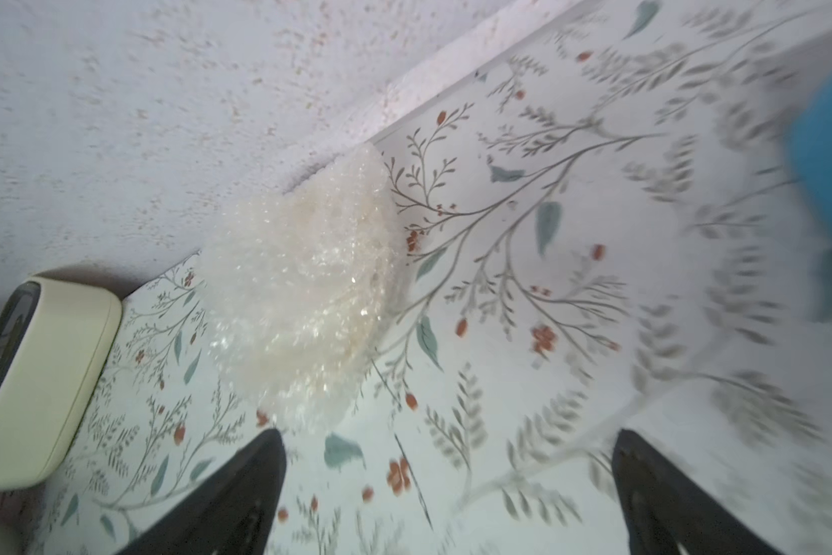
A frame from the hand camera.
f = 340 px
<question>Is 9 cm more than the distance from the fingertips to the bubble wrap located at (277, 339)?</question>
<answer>no</answer>
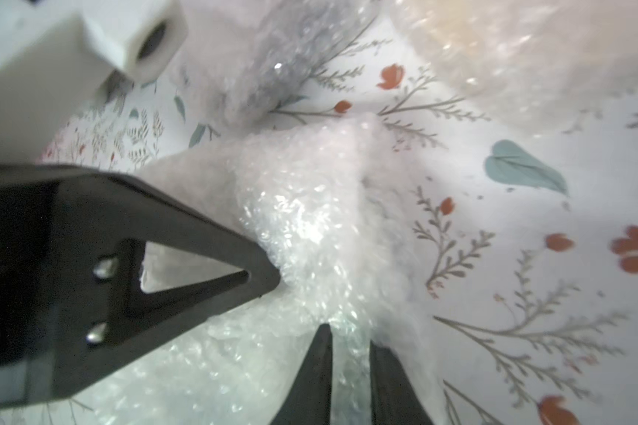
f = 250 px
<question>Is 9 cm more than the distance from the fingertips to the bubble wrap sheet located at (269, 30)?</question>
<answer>no</answer>
